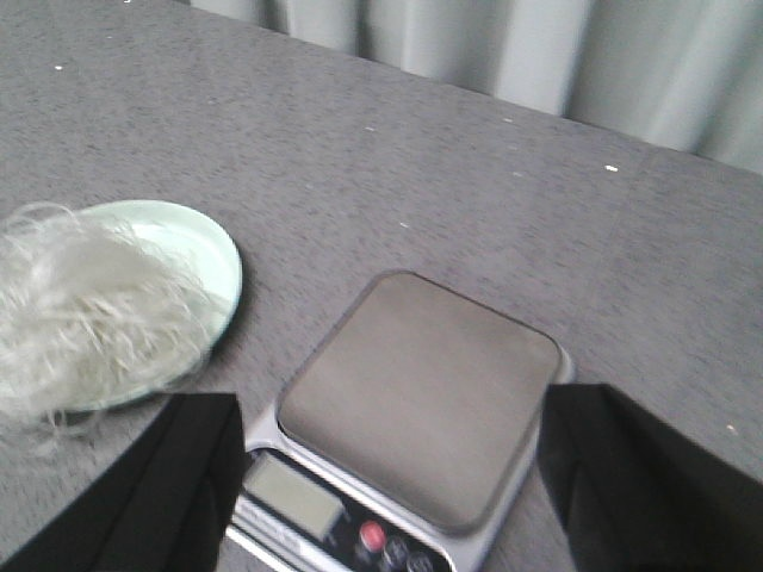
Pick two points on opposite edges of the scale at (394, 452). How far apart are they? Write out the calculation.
Physical span ≈ 14.0 cm
Edge pixels: (285, 391), (511, 500)
Span in the image = √((511 − 285)² + (500 − 391)²) = 251 px
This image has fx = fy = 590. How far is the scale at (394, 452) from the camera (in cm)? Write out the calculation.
Depth = focal length × physical span / span in the image = 590 × 14.0 / 251 = 32.9 cm
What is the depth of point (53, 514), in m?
0.340
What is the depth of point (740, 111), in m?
0.520
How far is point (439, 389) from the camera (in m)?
0.348
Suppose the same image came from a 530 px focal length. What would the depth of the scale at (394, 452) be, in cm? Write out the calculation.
Depth = focal length × physical span / span in the image = 530 × 14.0 / 251 = 29.6 cm
